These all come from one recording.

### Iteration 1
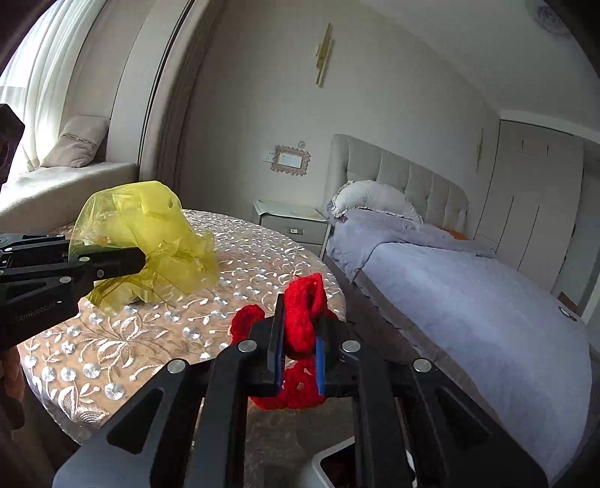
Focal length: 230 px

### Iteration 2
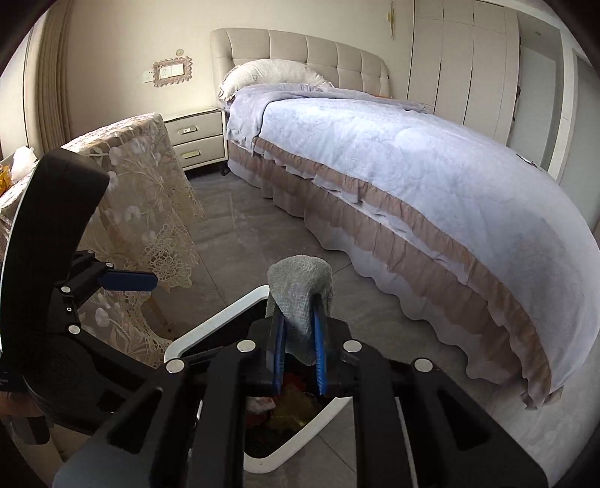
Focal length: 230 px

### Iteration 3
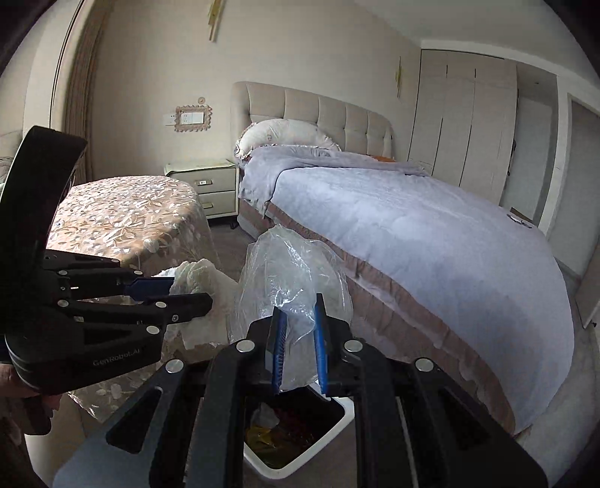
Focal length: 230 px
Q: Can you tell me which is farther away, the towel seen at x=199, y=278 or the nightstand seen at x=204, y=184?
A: the nightstand
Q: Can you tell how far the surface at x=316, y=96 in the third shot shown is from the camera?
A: 174.6 cm
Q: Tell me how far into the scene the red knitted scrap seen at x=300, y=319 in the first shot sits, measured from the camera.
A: 9.2 cm
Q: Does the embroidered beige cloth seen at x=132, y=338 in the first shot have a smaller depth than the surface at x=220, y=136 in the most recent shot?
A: yes
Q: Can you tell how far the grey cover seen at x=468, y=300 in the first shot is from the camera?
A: 67.5 cm
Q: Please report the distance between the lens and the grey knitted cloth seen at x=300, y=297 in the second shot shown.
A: 10.5 cm
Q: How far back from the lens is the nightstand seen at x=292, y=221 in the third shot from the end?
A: 145.5 cm
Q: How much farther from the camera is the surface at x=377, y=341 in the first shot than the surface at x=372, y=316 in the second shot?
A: 36.2 cm
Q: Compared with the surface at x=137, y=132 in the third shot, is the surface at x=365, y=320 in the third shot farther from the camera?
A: no
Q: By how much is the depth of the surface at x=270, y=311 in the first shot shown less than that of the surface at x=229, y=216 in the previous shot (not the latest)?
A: 67.4 cm
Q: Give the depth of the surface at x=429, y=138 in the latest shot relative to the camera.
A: 262.5 cm
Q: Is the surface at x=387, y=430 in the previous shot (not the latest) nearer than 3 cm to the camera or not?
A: no
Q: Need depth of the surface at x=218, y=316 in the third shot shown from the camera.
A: 16.8 cm
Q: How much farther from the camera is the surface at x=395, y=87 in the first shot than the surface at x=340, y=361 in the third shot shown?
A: 151.0 cm
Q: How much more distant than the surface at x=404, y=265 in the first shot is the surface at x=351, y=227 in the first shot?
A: 37.9 cm
